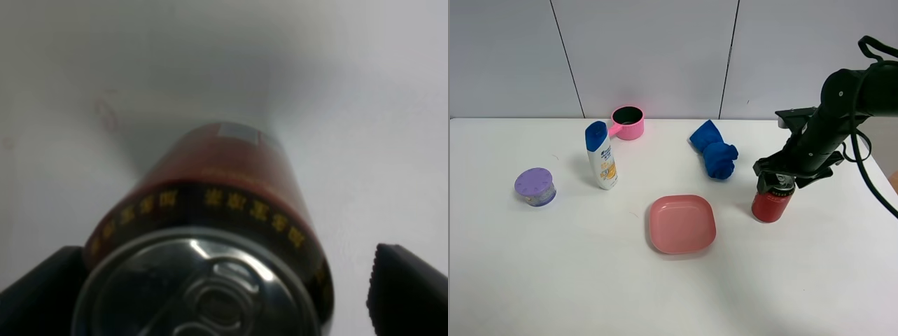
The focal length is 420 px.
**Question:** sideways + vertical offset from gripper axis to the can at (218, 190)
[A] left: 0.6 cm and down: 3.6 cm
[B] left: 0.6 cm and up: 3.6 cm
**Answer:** B

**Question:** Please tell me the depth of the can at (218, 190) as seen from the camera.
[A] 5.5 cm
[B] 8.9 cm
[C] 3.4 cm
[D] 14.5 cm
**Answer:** B

